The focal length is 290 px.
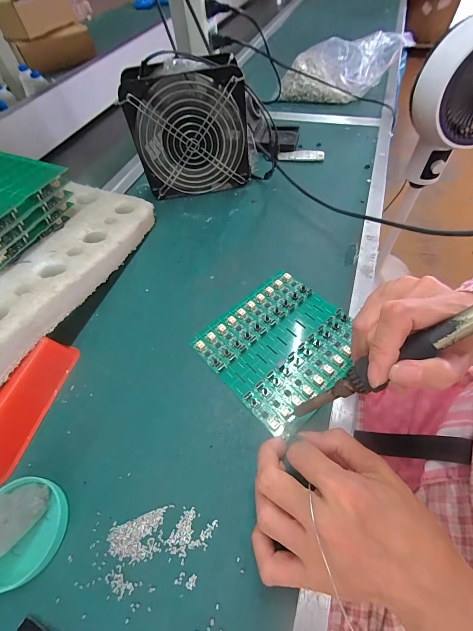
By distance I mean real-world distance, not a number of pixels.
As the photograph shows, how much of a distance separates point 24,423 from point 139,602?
0.165 meters

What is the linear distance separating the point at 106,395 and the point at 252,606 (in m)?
0.195

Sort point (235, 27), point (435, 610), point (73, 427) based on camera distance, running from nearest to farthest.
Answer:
1. point (435, 610)
2. point (73, 427)
3. point (235, 27)

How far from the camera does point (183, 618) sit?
185 mm

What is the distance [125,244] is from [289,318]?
0.220 meters

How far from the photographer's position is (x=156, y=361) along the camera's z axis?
292 millimetres

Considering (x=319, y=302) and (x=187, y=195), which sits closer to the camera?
(x=319, y=302)

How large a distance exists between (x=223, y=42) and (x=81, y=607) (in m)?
0.759

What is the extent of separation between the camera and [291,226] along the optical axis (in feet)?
1.348

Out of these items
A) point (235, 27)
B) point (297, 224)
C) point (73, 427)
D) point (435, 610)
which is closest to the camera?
point (435, 610)

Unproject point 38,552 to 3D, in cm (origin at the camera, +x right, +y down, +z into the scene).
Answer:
(-14.2, 16.9, 20.8)

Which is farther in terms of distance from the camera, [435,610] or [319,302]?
[319,302]

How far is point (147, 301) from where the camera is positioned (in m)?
0.339

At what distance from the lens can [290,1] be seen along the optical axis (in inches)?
57.05

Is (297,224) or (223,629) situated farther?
(297,224)

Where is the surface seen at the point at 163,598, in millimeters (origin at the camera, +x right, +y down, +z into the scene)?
(-48, 186, 191)

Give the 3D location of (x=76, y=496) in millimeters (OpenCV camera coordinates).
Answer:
(-126, 142, 229)

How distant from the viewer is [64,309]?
0.949 feet

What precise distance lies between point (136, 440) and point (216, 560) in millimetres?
106

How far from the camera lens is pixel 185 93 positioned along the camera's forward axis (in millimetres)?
347

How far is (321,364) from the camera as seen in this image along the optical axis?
271 mm

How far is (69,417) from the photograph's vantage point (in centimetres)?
26.6

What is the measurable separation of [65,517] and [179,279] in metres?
0.246
